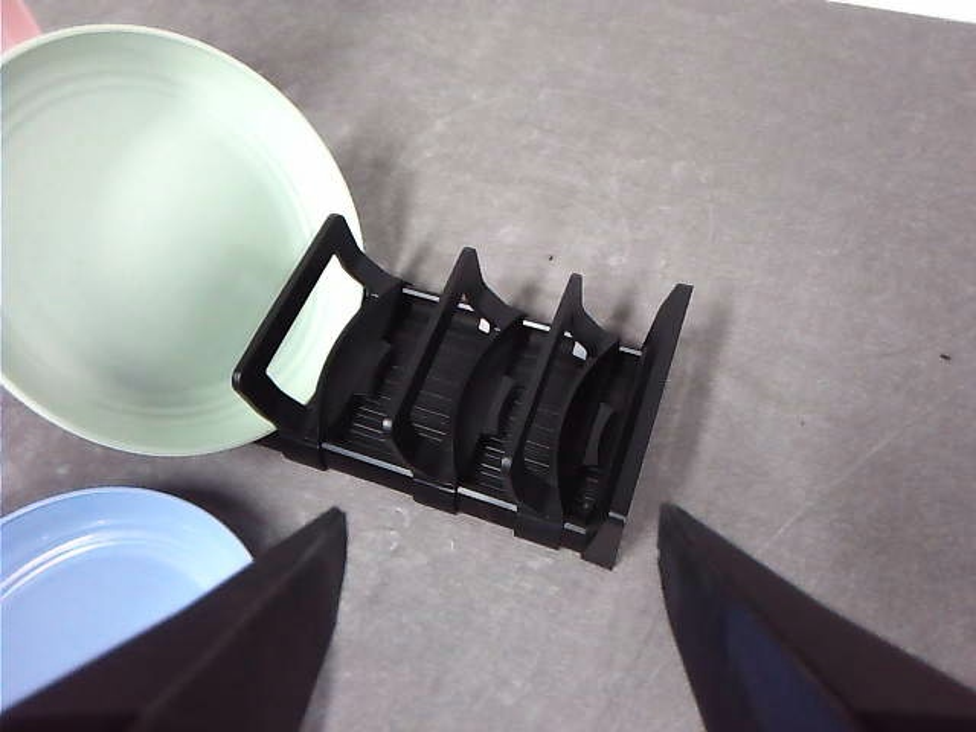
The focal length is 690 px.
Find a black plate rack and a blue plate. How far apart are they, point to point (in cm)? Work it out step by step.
Black plate rack: at (507, 397), depth ~ 36.4 cm
Blue plate: at (99, 563), depth ~ 34.5 cm
Gap in the image plane ~ 21.9 cm
Depth gap = 36.4 - 34.5 = 1.9 cm
Straight-line distance = sqrt(gap in the image plane**2 + depth gap**2) = sqrt(21.9**2 + 1.9**2) = 22.0 cm
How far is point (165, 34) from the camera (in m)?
0.319
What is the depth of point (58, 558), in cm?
34.1
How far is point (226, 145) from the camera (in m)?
0.363
